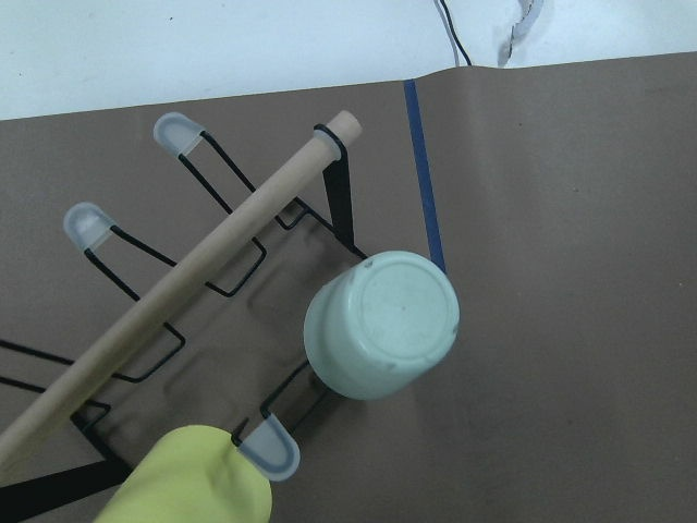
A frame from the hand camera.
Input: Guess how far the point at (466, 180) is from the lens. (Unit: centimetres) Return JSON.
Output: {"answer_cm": 41.4}
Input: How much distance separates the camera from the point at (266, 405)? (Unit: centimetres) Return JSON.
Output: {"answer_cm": 36.0}
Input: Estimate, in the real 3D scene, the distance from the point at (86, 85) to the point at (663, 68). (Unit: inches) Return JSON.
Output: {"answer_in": 22.7}
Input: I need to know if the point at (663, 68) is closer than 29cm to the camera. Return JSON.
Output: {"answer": false}
